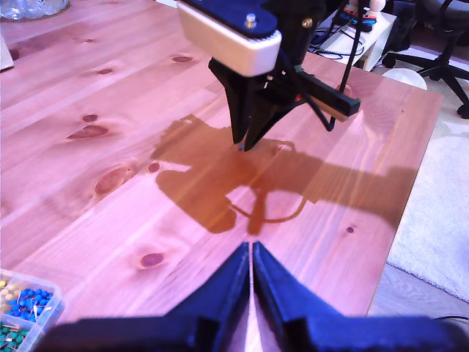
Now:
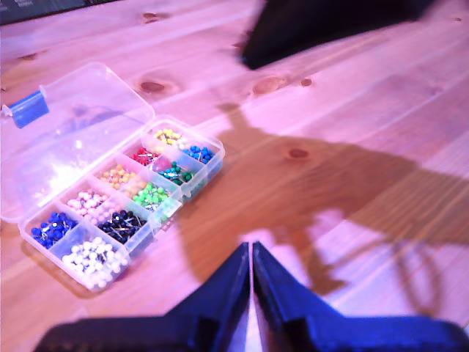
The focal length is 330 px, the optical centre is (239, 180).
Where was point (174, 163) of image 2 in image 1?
[1, 324]
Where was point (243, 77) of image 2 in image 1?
[85, 175]
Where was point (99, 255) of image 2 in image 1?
out of view
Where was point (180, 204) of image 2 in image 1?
out of view
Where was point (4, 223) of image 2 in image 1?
out of view
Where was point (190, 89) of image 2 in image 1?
[18, 209]
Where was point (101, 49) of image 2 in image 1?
out of view
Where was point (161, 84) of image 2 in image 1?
out of view
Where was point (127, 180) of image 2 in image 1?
out of view
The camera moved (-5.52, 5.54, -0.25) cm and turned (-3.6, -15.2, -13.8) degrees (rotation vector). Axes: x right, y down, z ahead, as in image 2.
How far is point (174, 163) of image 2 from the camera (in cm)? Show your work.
In image 1: (1, 324)
Lens distortion: small
Without the rotation = (1, 324) rotated by (3.6, 15.2, 13.8) degrees = (98, 240)
Parallax in y = 240 - 163 = 77 px
Pixels from centre = 240 - 180 = 60 px
Depth = (focal length * move down - pixels from centre * move ahead) / parallax = (330 * 5.54 - 60 * (-0.25)) / 77 = (1828.2 - (-15)) / 77 = 1843.2 / 77 = 23.9 cm
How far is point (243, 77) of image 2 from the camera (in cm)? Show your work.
In image 1: (85, 175)
Lens distortion: small
Without the rotation = (85, 175) rotated by (3.6, 15.2, 13.8) degrees = (188, 132)
Parallax in x = 188 - 243 = -55 px
Pixels from centre = 188 - 239 = -51 px
Depth = (focal length * move right - pixels from centre * move ahead) / parallax = (330 * (-5.52) - (-51) * (-0.25)) / (-55) = (-1821.6 - 12.75) / (-55) = -1834.35 / (-55) = 33.4 cm
